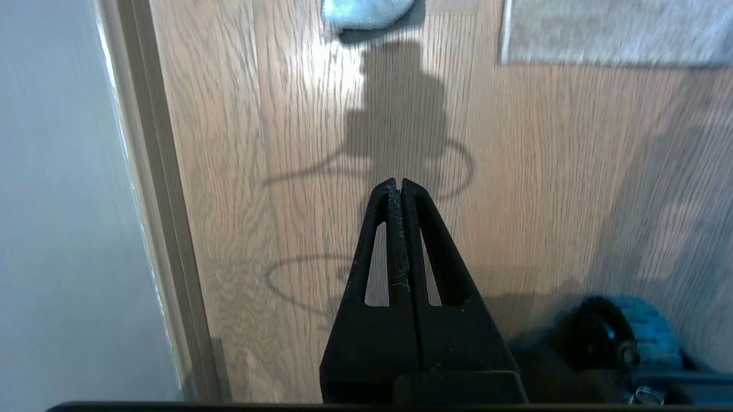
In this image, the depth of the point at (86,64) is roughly 34.5 cm.
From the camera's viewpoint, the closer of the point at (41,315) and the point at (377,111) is the point at (41,315).
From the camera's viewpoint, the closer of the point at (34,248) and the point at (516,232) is the point at (34,248).
